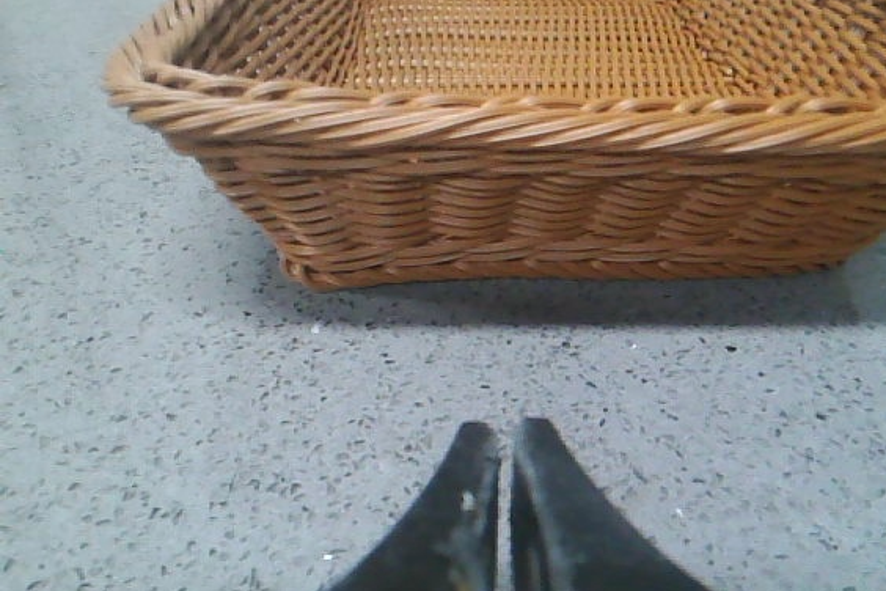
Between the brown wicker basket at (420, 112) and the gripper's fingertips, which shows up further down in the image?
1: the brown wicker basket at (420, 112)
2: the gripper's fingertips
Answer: 2: the gripper's fingertips
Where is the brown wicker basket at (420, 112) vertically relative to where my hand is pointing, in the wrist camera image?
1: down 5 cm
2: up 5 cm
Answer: 2: up 5 cm
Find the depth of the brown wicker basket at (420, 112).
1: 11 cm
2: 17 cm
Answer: 2: 17 cm
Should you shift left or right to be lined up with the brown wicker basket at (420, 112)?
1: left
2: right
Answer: 1: left
